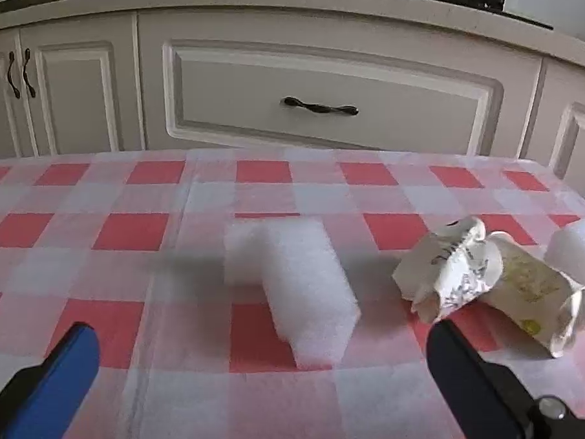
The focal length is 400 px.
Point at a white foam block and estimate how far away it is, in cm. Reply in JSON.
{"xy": [309, 295], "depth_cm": 19.2}
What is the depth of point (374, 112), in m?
0.640
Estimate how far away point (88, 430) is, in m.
0.167
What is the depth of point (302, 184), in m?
0.397
